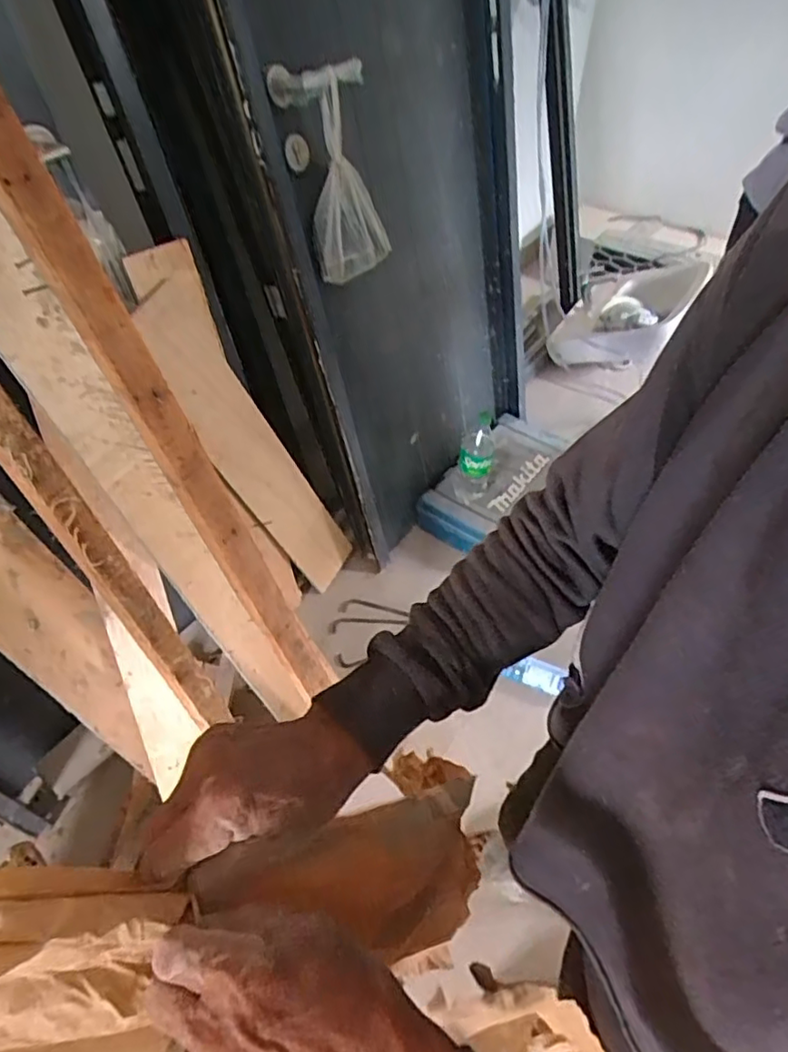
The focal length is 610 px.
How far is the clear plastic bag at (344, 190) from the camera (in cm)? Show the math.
Endpoints: (329, 66), (363, 274)
Real size ≈ 36.1 cm
Size in pixels = √((363 - 329)² + (274 - 66)²) = 211 px
Depth = focal length · real size / size in pixels = 610 · 36.1 / 211 = 104.4 cm
